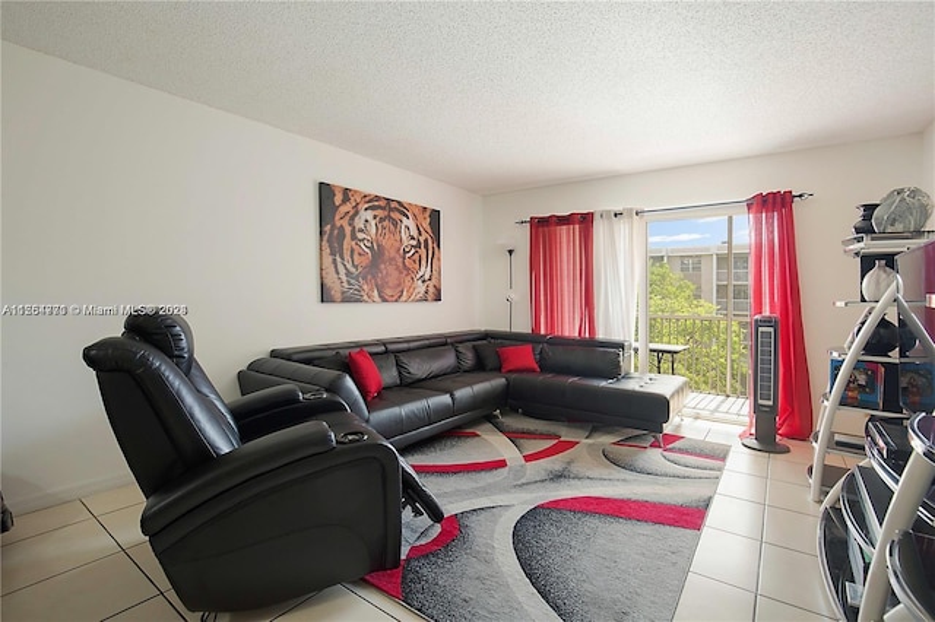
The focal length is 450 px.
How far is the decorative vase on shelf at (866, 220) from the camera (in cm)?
289.6
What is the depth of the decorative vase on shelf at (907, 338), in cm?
262.5
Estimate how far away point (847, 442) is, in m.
2.80
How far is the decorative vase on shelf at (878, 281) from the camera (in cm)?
270.1
